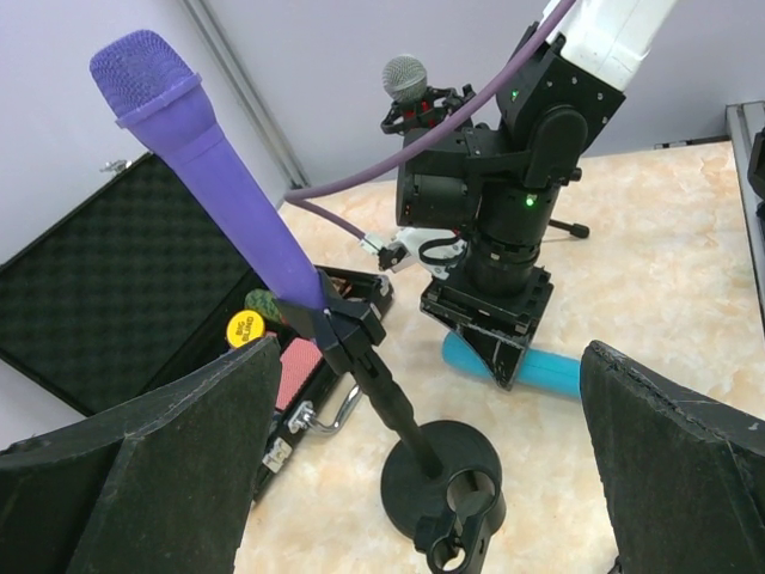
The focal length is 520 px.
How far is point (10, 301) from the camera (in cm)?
54.5
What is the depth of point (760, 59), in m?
0.651
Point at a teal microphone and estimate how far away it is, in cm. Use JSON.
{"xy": [551, 371], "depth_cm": 46.7}
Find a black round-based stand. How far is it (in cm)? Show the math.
Pixel: (414, 495)
Endpoints: (382, 500), (490, 443)
Size in pixels = √((490 − 382)² + (500 − 443)²) = 122 px
True size ≈ 10.7 cm
Distance = focal length × true size ÷ size in pixels = 520 × 10.7 ÷ 122 = 45.6 cm
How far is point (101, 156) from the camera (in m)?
0.672
